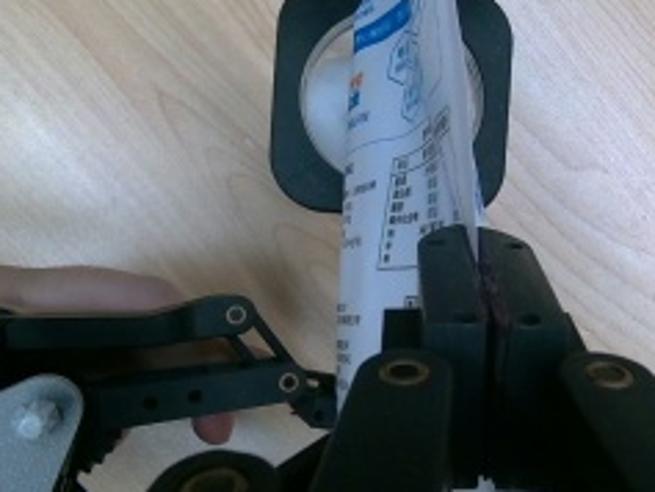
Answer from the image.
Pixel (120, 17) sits 27.4 cm from the camera.
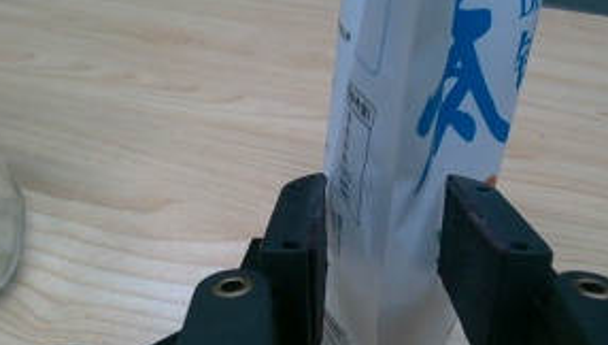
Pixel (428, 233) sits 9.6 cm from the camera.
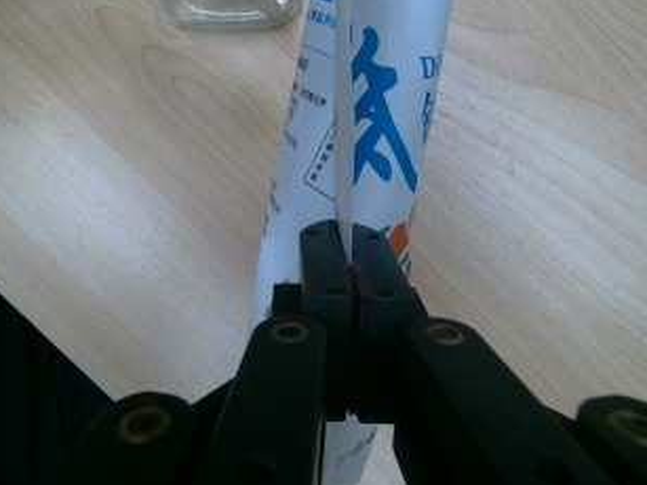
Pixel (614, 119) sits 22.6 cm from the camera.
